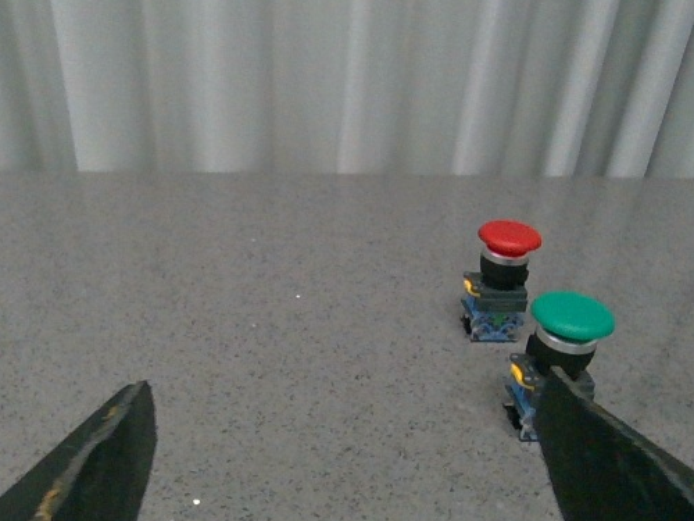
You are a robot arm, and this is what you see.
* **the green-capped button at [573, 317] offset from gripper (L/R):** 13 cm to the right
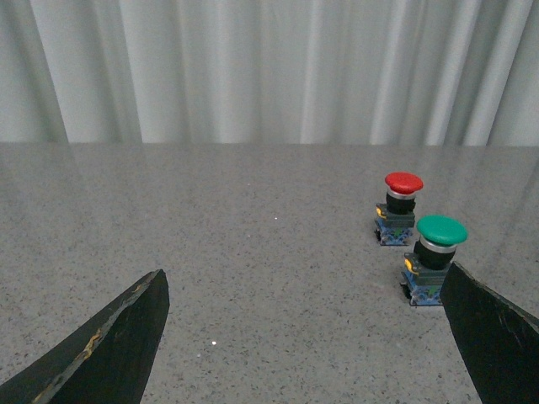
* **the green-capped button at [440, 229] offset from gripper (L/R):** 13 cm to the right
